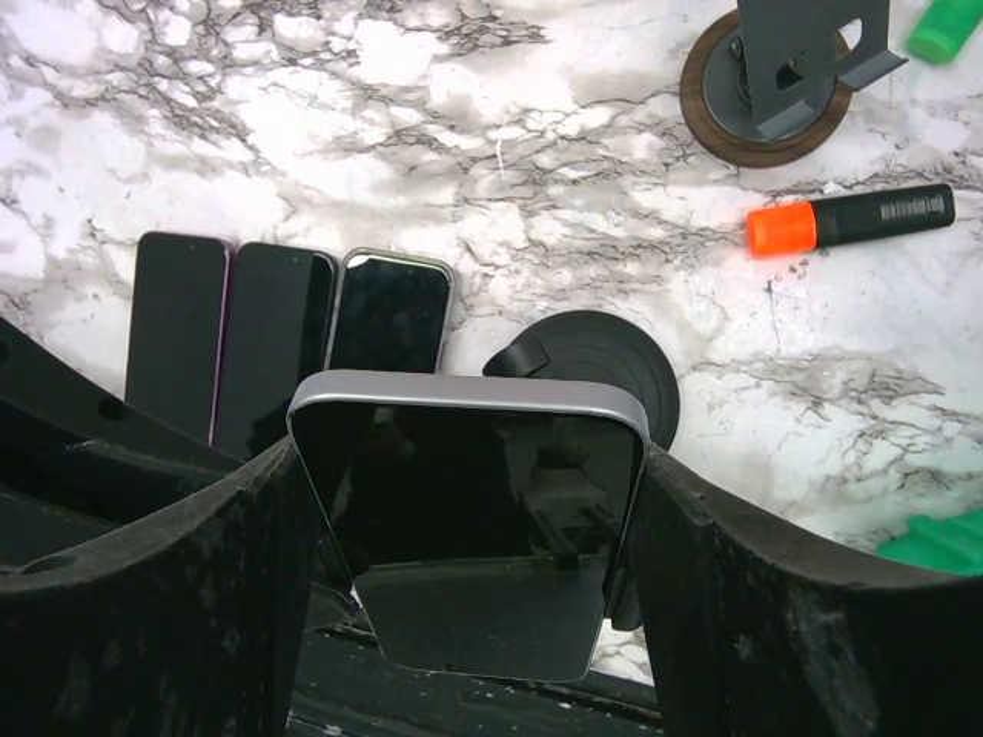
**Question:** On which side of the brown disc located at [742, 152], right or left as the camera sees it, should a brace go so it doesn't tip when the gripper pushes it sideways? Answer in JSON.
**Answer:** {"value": "right"}

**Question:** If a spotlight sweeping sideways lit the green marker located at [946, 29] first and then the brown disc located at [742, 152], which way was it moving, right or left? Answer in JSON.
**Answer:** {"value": "left"}

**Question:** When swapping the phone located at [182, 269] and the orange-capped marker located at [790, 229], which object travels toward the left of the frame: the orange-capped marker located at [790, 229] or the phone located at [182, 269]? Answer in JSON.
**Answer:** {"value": "the orange-capped marker"}

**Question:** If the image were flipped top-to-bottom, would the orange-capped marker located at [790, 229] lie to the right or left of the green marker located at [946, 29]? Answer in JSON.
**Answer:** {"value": "left"}

